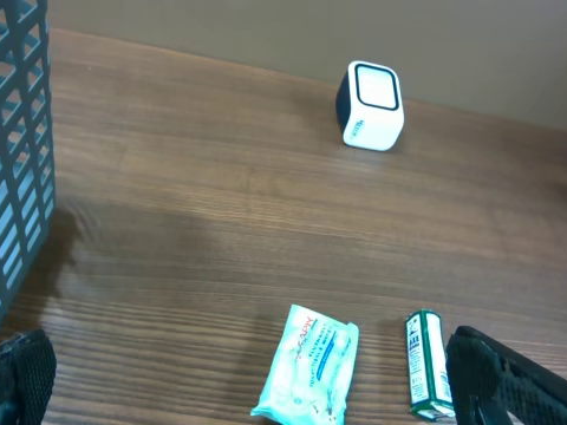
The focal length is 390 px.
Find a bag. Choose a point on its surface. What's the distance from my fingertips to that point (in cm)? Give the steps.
Where the fingertips would meet: pixel (249, 349), depth ≈ 9.5 cm
Bag: pixel (302, 399), depth ≈ 30.7 cm
Forward = object depth − fingertip depth = 30.7 − 9.5 = 21.2 cm
Right of the fingertips ≈ 4.1 cm
Down from the fingertips ≈ 11.6 cm
Straight-line distance = √(forward² + right² + down²) = √(21.2² + 4.1² + 11.6²) = 24.5 cm
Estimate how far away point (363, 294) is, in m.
0.427
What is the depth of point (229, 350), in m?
0.354
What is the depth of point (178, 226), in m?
0.433
